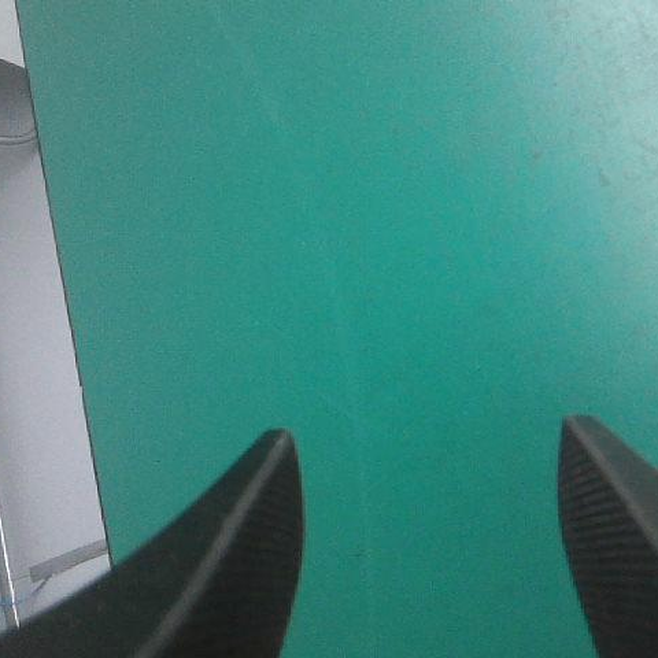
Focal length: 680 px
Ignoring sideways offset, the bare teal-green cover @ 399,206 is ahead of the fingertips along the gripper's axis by 22 cm.
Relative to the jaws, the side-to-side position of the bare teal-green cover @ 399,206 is 1 cm to the left.
